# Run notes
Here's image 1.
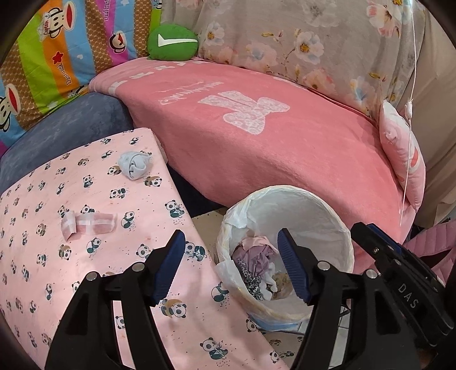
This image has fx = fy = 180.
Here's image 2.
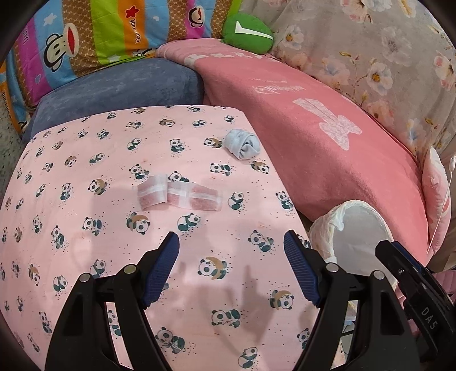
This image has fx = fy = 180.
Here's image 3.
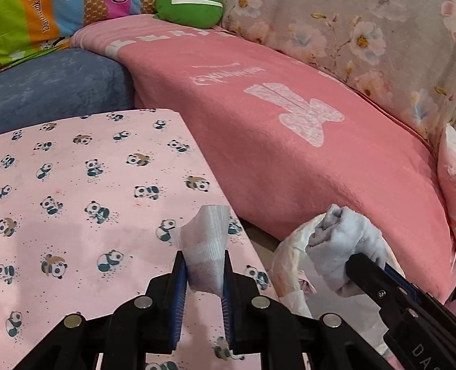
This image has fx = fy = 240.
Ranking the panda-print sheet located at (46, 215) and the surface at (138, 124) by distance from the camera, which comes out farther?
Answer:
the surface at (138, 124)
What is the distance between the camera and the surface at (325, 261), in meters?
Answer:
0.141 m
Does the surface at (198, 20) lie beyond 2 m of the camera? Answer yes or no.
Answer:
no
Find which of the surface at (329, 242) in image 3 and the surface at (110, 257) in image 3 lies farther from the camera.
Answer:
the surface at (110, 257) in image 3
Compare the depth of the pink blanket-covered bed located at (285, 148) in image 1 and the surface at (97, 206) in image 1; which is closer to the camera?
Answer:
the surface at (97, 206) in image 1
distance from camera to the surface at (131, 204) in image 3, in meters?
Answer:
0.287 m
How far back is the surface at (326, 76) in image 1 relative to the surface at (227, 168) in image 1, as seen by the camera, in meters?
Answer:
0.225 m
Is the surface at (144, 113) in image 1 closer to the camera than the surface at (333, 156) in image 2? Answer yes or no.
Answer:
no
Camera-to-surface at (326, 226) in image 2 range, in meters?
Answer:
0.261 m
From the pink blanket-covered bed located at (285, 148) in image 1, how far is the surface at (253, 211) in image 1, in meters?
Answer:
0.161 m
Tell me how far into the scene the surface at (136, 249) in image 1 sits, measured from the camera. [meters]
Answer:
0.223 m
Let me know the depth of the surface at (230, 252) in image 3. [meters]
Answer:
0.279 m
